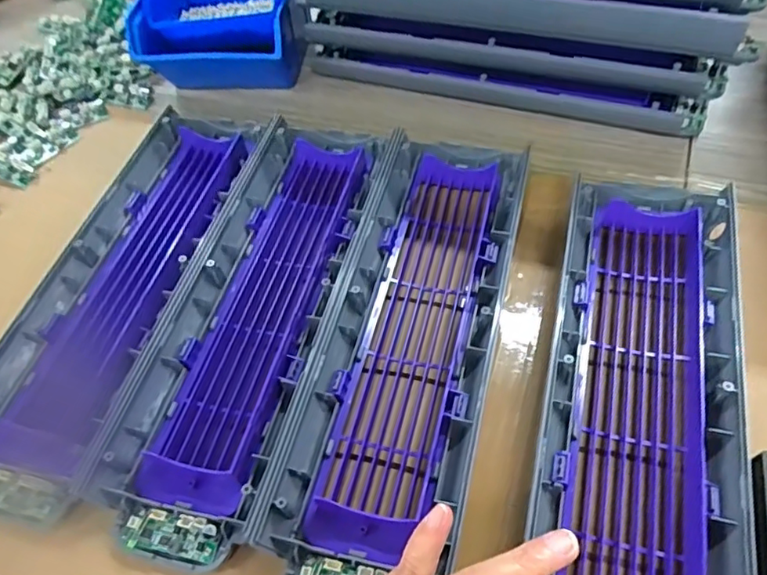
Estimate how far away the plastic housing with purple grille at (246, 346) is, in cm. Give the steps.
Edges: (300, 131), (146, 558)
Real span ~ 25.2 cm
Span in the image = sqrt((300 - 146)**2 + (558 - 131)**2) = 454 px
Focal length ~ 560 px
Depth = focal length * real span / span in the image = 560 * 25.2 / 454 = 31.1 cm
